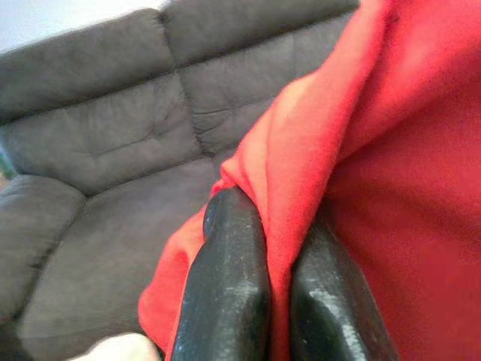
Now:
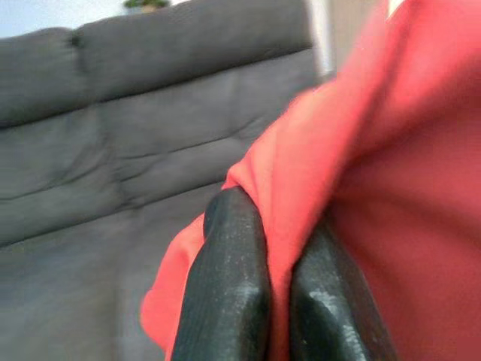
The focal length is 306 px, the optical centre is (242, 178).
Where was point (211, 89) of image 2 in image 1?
[273, 51]
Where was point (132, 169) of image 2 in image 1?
[210, 122]
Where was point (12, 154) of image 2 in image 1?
[117, 113]
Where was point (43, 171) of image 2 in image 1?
[141, 126]
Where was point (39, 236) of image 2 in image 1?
[139, 178]
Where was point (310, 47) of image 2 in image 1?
[356, 8]
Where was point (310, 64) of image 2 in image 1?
hidden
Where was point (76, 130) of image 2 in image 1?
[164, 91]
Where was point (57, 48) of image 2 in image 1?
[150, 24]
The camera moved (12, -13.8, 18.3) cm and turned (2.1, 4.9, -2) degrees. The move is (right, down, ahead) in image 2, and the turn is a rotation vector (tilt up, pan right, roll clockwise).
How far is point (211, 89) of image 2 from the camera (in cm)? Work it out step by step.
In image 1: (273, 51)
Lens distortion: small
Without the rotation = (273, 51) rotated by (-2.1, -4.9, 2) degrees = (251, 65)
Disparity in x = 251 - 211 = 40 px
Pixels from centre = 251 - 242 = 9 px
Depth = (focal length · move right - pixels from centre · move ahead) / disparity = (306 · 12 - 9 · 18.3) / 40 = (3672 - 164.7) / 40 = 3507.3 / 40 = 87.7 cm
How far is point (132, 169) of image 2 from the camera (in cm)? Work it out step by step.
In image 1: (210, 122)
Lens distortion: small
Without the rotation = (210, 122) rotated by (-2.1, -4.9, 2) degrees = (185, 131)
Disparity in x = 185 - 132 = 53 px
Pixels from centre = 185 - 242 = -57 px
Depth = (focal length · move right - pixels from centre · move ahead) / disparity = (306 · 12 - (-57) · 18.3) / 53 = (3672 - (-1043.1)) / 53 = 4715.1 / 53 = 89.0 cm
